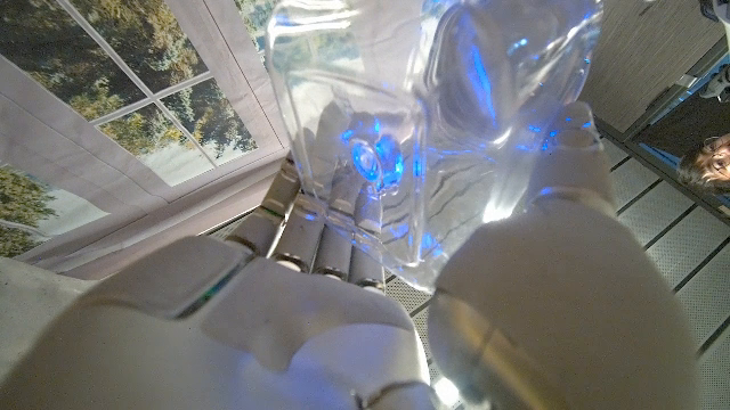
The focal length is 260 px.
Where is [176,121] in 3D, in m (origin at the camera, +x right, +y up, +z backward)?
(-0.408, 0.181, -0.539)

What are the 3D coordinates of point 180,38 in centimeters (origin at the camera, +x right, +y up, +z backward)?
(-33.0, 28.4, -44.6)

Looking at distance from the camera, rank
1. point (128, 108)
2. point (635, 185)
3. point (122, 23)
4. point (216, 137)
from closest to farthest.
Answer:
point (122, 23) → point (128, 108) → point (216, 137) → point (635, 185)

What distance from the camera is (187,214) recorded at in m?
0.71

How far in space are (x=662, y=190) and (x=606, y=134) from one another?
0.45 meters

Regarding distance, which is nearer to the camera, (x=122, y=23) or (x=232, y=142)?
(x=122, y=23)

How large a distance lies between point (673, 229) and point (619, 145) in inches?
21.95

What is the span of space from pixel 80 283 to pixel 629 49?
261.4 centimetres

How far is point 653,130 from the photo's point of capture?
1.46 metres

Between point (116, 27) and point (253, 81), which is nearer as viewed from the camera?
point (116, 27)

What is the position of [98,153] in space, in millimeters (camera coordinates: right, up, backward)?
(-543, 113, -512)

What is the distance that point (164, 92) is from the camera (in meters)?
0.49

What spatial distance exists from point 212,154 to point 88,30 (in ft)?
0.90

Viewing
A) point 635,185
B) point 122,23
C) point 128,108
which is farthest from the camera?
point 635,185

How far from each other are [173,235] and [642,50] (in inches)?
91.49

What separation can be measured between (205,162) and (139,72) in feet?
0.70

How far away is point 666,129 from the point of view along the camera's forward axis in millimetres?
1407

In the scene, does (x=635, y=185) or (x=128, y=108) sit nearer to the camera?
(x=128, y=108)

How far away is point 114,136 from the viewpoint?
0.50 m

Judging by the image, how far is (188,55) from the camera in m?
0.47

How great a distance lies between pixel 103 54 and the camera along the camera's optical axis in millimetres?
413

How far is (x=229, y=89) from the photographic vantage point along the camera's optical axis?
541 millimetres

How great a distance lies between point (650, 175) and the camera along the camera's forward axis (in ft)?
4.69
